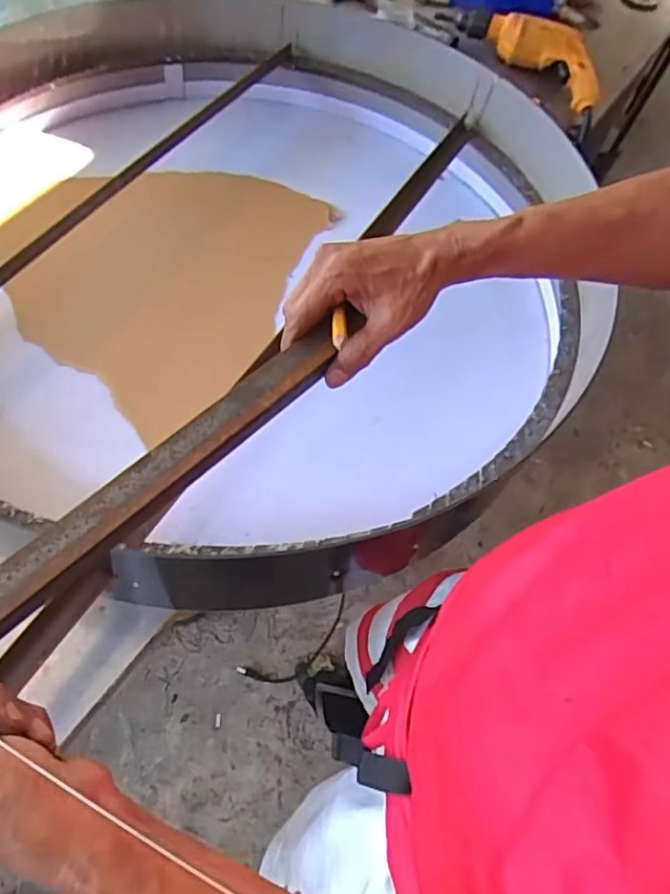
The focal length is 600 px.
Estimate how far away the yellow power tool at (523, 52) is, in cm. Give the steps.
Opposite edges: (446, 7), (590, 110)
Actual size across the view ≈ 32.5 cm
Apparent size = √((590 − 446)² + (110 − 7)²) = 177 px
Distance = focal length × actual size / apparent size = 600 × 32.5 / 177 = 110.2 cm
